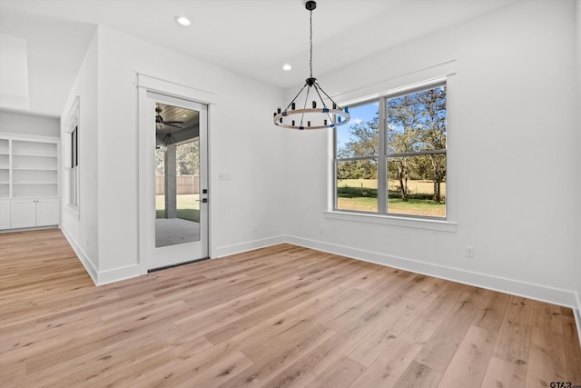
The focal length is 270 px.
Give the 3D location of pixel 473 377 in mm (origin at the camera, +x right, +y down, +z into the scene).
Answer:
(1104, 1107, 1640)

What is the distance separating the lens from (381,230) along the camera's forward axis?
12.9 ft

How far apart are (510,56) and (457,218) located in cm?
181

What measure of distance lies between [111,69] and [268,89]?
2.56 meters

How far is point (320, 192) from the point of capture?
187 inches

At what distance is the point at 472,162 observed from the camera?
10.2 ft

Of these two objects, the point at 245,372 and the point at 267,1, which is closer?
the point at 245,372

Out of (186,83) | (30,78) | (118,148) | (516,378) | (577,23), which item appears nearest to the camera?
(516,378)

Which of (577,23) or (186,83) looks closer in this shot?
(577,23)

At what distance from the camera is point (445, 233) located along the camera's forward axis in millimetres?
3338

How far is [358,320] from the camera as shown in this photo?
2338 mm

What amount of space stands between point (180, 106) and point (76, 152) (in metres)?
2.71

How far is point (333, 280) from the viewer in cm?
331

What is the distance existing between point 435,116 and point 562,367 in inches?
113

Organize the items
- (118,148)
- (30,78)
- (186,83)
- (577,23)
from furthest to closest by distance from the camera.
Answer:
1. (30,78)
2. (186,83)
3. (118,148)
4. (577,23)

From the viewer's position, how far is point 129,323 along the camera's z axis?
2.28 meters

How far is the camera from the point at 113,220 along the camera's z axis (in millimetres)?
3297

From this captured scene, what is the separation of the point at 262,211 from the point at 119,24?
10.8 ft

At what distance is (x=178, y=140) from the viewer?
395 centimetres

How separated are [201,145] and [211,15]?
1.77 metres

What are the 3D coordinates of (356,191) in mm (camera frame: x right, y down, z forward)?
(1078, -45, 4449)

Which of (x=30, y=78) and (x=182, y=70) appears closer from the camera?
(x=182, y=70)

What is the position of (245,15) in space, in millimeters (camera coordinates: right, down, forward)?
(-503, -1990, 3039)
